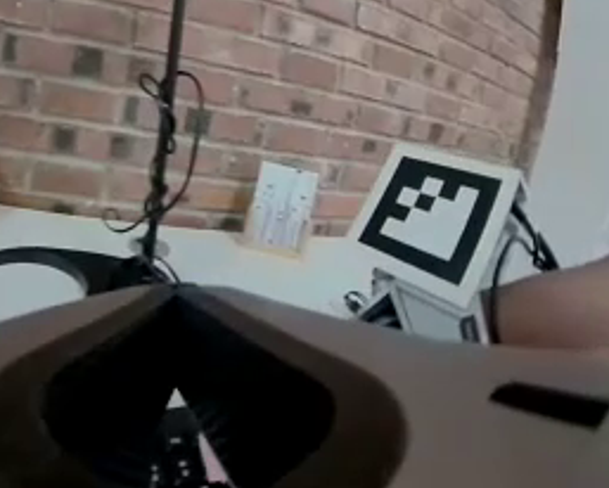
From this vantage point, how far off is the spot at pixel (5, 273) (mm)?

298

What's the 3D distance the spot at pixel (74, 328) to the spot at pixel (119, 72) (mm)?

453

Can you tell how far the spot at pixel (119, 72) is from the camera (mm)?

399

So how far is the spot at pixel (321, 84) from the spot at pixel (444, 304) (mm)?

512

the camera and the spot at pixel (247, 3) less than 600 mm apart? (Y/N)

Y.

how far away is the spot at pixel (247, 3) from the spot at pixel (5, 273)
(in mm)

489

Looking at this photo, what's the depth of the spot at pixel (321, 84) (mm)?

583

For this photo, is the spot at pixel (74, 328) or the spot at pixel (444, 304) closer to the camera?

spot at pixel (74, 328)

